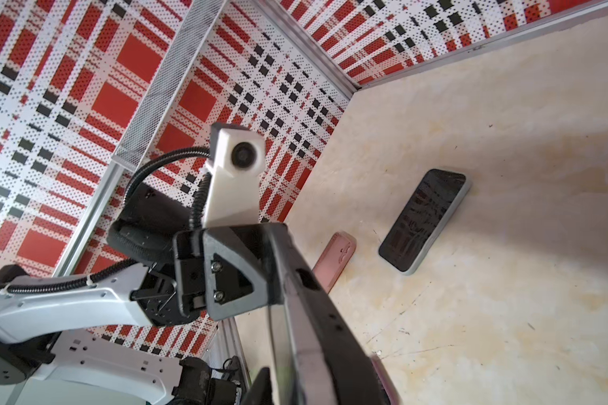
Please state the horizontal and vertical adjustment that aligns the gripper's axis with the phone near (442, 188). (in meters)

right by 0.191 / down by 0.029

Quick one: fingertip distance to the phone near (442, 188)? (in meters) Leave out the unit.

0.349

